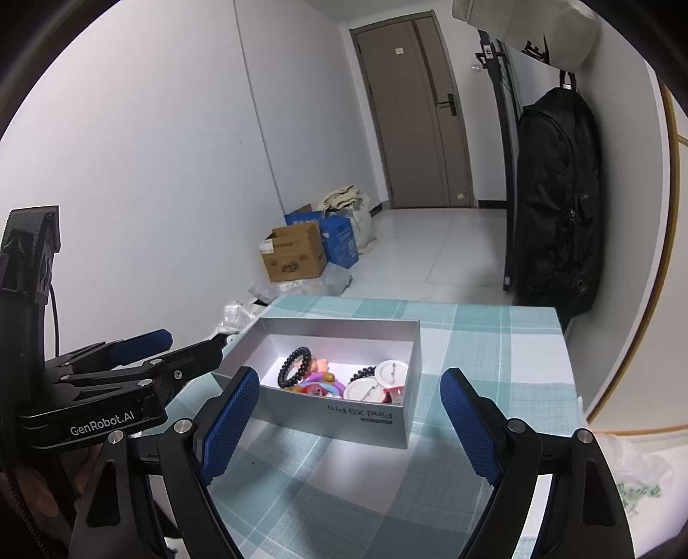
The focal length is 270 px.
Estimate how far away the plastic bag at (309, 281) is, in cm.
132.6
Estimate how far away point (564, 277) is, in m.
0.338
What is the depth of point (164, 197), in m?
0.776
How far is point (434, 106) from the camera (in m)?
1.772
